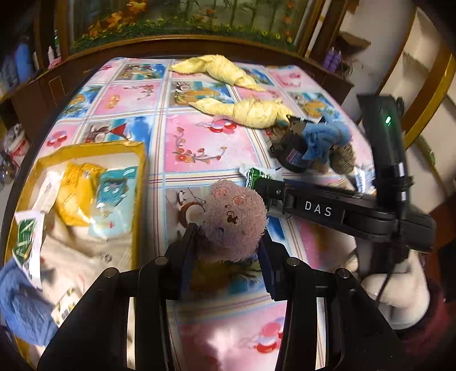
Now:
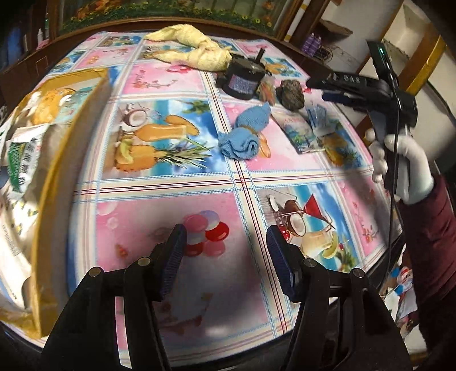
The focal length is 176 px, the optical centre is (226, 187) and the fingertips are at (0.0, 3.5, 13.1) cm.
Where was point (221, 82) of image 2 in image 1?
[277, 153]
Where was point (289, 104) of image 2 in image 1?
[340, 170]
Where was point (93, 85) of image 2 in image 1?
[129, 165]
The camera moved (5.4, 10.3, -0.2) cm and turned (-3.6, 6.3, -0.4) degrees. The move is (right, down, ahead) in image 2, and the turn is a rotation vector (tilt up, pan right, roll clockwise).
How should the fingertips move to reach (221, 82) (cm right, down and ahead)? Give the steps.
Match in image 1: (277, 153)
Lens distortion: too large to triangulate
Depth ≈ 24.6 cm
Right of the camera ≈ -0.7 cm
Down from the camera ≈ -16.7 cm
Offset = (right, down, depth) − fingertips = (-0.7, -16.7, 24.6) − (0.0, 3.5, 13.1) = (-0.7, -20.2, 11.5) cm
Would the fingertips close on that exact spot? no
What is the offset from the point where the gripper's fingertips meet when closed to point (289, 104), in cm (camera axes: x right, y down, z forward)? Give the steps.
Match in image 1: (340, 170)
Lens distortion: too large to triangulate
Depth ≈ 27.6 cm
Right of the camera ≈ 11.4 cm
Down from the camera ≈ -14.7 cm
Offset = (right, down, depth) − fingertips = (11.4, -14.7, 27.6) − (0.0, 3.5, 13.1) = (11.4, -18.2, 14.5) cm
Would the fingertips close on that exact spot? no
